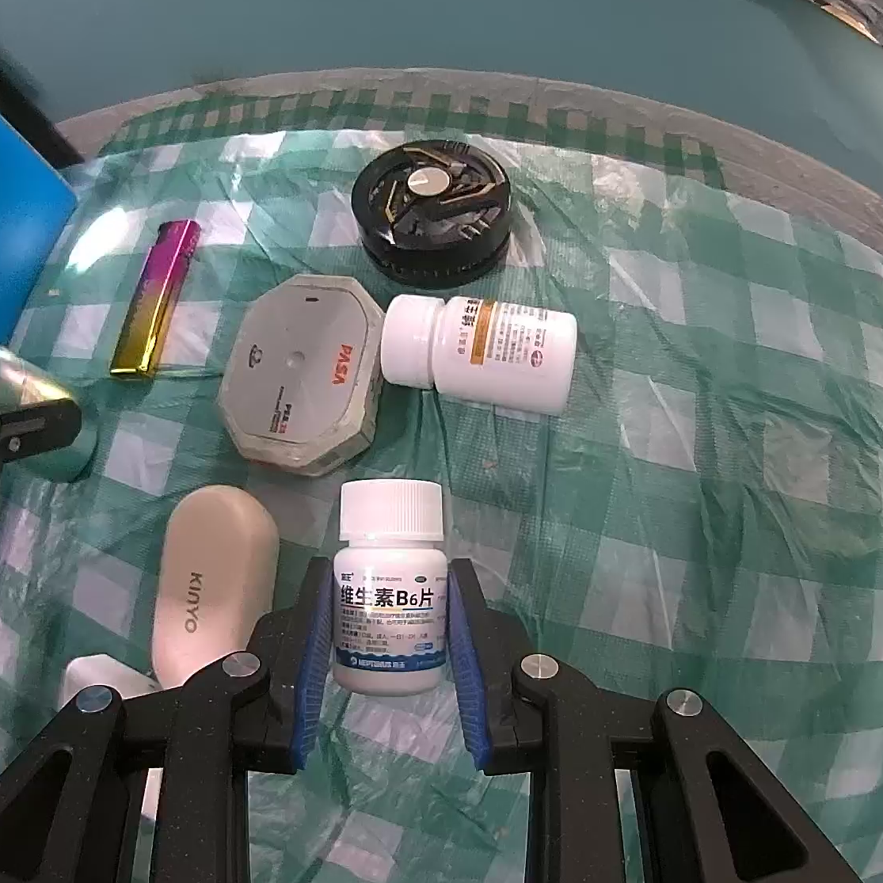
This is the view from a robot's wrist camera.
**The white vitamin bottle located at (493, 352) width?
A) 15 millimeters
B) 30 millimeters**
B) 30 millimeters

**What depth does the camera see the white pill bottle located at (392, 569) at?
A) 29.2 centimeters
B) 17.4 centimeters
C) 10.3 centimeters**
C) 10.3 centimeters

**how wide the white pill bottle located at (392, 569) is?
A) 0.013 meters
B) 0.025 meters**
B) 0.025 meters

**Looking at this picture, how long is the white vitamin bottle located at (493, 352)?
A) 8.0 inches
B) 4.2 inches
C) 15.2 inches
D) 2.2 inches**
D) 2.2 inches

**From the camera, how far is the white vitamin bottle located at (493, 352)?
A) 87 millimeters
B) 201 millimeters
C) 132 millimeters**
C) 132 millimeters

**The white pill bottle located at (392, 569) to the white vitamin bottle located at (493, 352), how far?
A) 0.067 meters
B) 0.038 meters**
A) 0.067 meters

